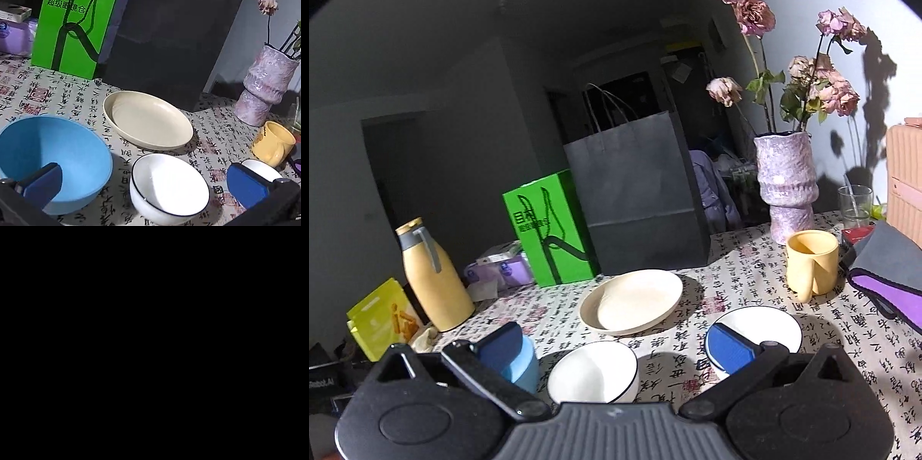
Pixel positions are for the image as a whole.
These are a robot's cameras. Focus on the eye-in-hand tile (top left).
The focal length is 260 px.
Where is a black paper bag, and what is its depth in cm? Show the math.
Location: (170, 37)
Endpoints: (120, 19), (219, 54)
Span in the image = sqrt((219 - 120)^2 + (54 - 19)^2) = 105 px
Actual span ≈ 26.1 cm
Depth = focal length * actual span / span in the image = 260 * 26.1 / 105 = 64.6 cm
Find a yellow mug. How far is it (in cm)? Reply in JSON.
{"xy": [274, 143], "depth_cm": 55.7}
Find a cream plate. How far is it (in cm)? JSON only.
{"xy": [148, 120], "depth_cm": 58.5}
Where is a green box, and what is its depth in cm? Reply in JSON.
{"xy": [76, 19], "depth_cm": 59.5}
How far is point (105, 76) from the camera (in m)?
0.67
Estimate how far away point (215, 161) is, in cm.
53.2
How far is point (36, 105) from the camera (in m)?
0.49
